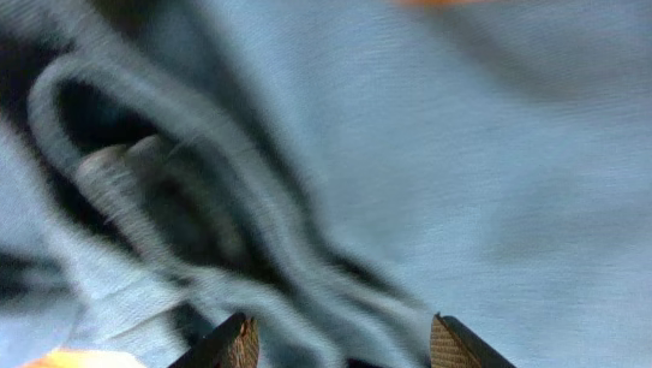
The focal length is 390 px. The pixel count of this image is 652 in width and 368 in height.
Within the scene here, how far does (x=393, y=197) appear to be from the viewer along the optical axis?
5.89 inches

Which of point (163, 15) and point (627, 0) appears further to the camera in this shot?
point (163, 15)

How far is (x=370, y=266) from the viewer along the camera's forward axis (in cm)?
16.2

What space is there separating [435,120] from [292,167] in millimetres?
56

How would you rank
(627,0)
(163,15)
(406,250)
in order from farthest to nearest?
(406,250) → (163,15) → (627,0)

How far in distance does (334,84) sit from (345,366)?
124 millimetres

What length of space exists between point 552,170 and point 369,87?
0.073 meters

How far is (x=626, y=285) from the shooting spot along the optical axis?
14.8cm

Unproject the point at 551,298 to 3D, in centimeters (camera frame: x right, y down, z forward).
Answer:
(9.2, 4.7, 15.3)

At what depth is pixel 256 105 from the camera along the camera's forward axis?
5.63 inches

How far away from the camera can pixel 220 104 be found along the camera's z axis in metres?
0.147

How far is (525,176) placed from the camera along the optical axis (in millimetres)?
139

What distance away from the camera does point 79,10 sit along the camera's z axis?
0.136 metres

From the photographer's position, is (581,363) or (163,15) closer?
(163,15)

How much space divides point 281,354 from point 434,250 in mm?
83

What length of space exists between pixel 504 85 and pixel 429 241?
0.064 metres

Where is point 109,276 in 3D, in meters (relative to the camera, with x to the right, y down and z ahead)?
(-0.087, 0.037, 0.161)

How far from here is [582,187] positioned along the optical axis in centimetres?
13.8

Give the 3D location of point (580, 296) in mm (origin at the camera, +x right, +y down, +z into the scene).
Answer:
(103, 46, 152)

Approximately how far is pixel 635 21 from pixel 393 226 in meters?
0.102

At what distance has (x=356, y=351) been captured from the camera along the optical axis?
6.82 inches

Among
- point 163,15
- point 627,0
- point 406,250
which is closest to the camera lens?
point 627,0

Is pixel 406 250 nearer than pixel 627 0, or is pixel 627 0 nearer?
pixel 627 0
